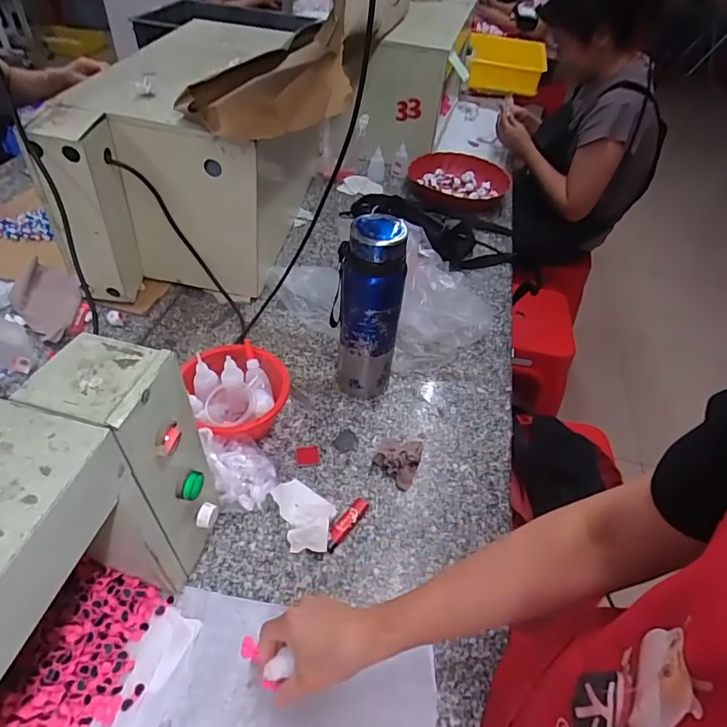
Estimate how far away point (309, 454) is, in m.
0.661
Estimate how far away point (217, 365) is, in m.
0.625
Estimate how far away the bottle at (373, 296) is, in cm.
66.0
